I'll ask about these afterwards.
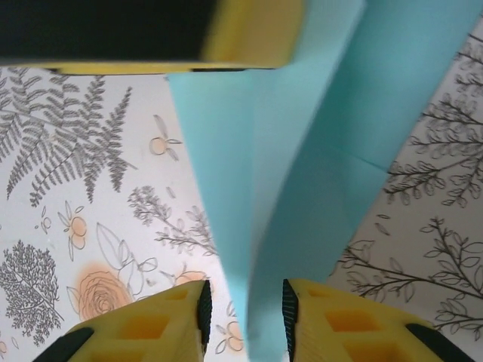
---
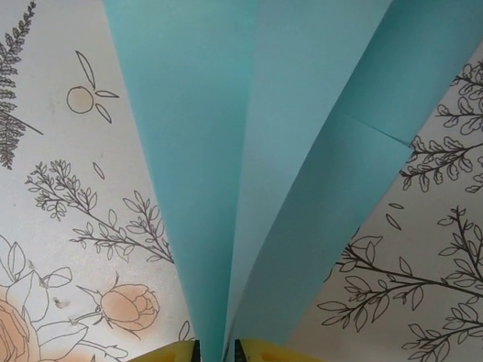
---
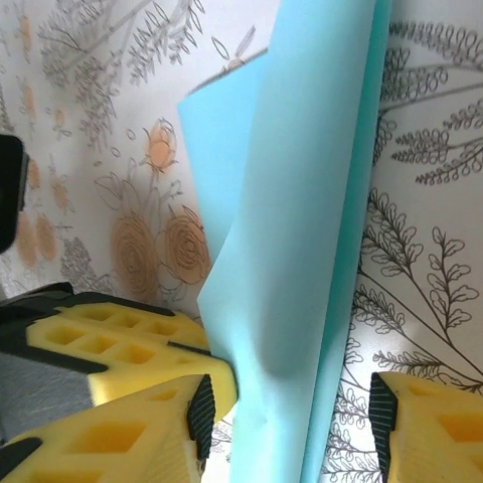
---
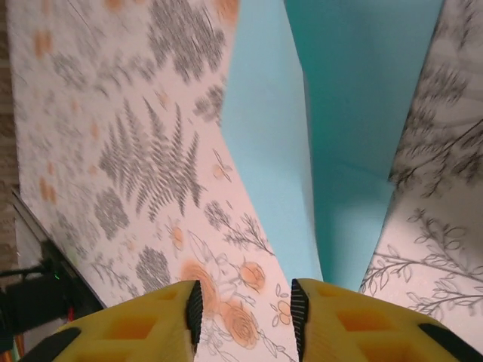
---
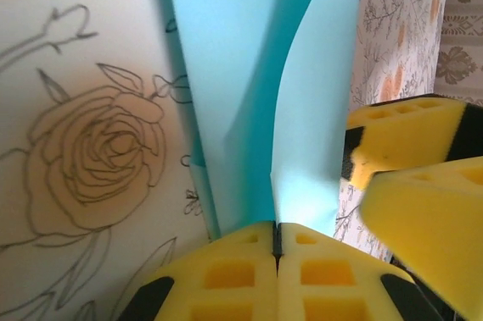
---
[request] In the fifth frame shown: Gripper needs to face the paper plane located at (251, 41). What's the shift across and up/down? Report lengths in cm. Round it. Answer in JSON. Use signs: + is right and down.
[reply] {"right_cm": -1, "down_cm": -5}
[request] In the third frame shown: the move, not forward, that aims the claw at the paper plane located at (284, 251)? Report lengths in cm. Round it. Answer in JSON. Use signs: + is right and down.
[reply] {"right_cm": 0, "down_cm": -3}
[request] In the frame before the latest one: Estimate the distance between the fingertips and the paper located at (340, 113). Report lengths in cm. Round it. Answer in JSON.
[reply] {"answer_cm": 8}
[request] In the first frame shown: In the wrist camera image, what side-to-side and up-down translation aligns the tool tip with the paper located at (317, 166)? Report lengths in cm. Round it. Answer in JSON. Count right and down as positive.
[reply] {"right_cm": 3, "down_cm": -3}
